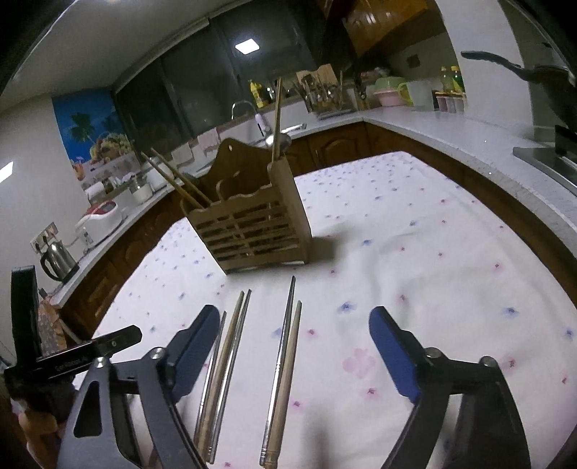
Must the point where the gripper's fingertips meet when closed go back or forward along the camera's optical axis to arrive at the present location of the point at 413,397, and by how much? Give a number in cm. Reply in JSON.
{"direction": "back", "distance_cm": 7.4}

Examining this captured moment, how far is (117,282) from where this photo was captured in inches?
35.43

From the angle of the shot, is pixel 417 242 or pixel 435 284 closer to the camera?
pixel 435 284

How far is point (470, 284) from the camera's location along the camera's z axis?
0.557 ft

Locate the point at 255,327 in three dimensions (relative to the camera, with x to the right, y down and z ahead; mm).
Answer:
(-42, 89, 237)

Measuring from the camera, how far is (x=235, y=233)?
28.9 cm

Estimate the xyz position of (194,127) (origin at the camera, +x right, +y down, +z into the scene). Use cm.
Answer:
(-96.3, -116.6, 177.9)

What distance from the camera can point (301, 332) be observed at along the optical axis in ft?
0.70

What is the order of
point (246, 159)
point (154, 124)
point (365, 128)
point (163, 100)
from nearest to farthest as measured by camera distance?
point (246, 159), point (365, 128), point (163, 100), point (154, 124)

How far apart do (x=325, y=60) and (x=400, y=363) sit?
6.785 ft

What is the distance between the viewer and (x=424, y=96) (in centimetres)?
73.2

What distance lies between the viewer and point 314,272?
0.911 ft

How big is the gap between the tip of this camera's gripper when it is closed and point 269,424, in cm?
11.2

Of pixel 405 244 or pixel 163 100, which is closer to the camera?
pixel 405 244

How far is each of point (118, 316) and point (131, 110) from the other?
2.50 m

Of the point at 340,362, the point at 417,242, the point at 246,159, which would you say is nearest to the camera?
the point at 340,362

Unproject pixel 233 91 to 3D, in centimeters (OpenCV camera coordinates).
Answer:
(-53.7, -139.4, 157.6)

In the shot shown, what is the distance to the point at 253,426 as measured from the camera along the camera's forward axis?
0.14 m

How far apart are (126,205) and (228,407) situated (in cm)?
202.7

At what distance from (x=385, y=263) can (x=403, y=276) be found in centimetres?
3.1

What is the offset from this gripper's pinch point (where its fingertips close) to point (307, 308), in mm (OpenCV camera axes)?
(15, 29, 105)

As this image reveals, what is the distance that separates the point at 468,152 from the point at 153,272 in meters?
0.72

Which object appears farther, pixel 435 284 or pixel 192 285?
pixel 192 285

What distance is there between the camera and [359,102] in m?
1.32

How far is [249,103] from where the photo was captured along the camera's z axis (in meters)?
1.45

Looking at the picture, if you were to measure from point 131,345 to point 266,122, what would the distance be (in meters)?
1.75

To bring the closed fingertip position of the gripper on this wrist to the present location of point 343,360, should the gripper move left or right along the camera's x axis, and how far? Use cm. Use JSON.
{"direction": "right", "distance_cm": 4.2}
